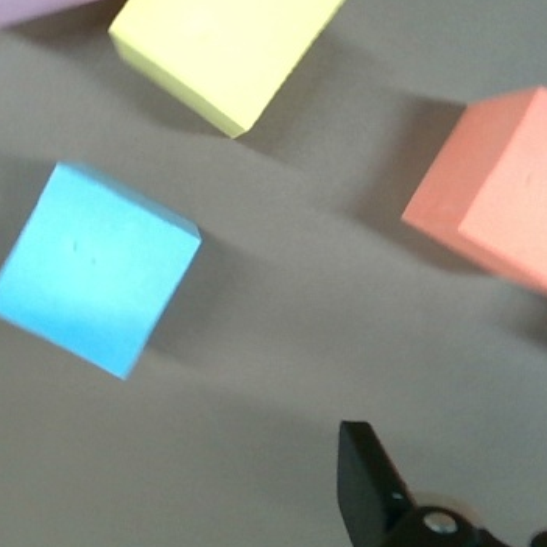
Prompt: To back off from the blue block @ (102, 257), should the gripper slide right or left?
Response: right

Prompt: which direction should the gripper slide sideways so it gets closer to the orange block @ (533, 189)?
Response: right

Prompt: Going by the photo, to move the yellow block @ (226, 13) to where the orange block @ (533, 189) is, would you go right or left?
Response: right

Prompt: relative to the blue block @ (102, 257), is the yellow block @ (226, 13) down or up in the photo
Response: up

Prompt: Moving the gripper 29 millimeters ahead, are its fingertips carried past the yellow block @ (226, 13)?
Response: no

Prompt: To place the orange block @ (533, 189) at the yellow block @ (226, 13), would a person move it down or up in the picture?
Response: up

